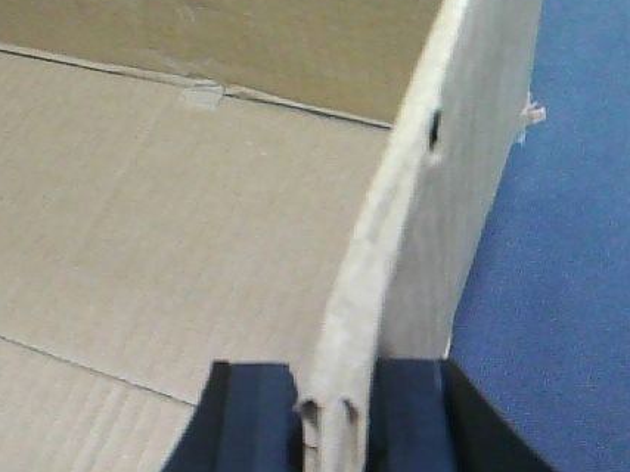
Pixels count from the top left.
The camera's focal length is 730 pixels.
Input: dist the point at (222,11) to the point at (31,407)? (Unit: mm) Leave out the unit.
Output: 180
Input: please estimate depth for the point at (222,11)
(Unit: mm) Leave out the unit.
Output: 311
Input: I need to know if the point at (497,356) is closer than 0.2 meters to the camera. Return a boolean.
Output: False
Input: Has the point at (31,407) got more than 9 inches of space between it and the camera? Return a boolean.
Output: True
